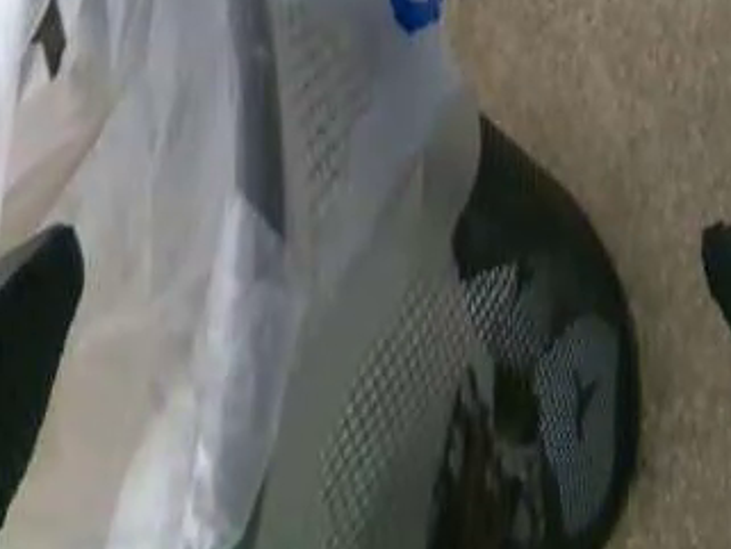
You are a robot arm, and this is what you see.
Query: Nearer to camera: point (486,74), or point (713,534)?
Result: Point (713,534)
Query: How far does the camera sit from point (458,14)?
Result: Around 41.8 cm
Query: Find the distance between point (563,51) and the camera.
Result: Around 37.3 cm
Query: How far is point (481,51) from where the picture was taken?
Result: Around 40.6 cm
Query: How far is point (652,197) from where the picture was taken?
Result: Around 33.6 cm
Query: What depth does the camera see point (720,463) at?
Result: Around 30.5 cm
